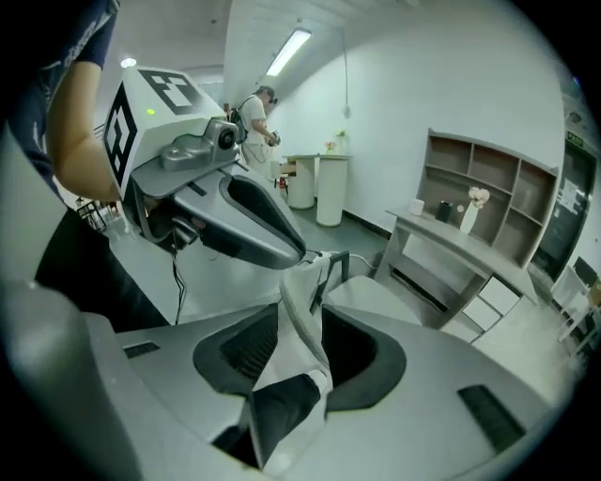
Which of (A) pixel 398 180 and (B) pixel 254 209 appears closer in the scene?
(B) pixel 254 209

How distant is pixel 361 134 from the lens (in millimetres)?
1215

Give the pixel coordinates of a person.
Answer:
(259, 113)

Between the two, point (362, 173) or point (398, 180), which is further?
point (362, 173)

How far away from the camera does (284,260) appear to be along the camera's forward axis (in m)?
0.092

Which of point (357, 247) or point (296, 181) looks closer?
point (357, 247)

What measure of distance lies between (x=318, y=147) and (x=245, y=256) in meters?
2.244

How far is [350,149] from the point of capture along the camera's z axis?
1402 mm

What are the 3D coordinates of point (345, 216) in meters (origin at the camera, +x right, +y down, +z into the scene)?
(0.571, -0.278, 1.765)

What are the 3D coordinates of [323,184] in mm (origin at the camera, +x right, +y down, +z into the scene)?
(226, -532, 1347)

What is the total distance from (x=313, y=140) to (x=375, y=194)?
4.425 ft

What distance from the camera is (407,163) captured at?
928 millimetres

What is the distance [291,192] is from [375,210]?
112.8cm

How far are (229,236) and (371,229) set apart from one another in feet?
5.249

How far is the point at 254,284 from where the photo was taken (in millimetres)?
854

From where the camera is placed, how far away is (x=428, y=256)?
0.901m

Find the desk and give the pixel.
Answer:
[459, 249]

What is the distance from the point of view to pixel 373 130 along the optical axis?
3.544ft

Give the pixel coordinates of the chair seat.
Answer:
[376,295]

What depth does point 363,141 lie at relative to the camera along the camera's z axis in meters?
1.216
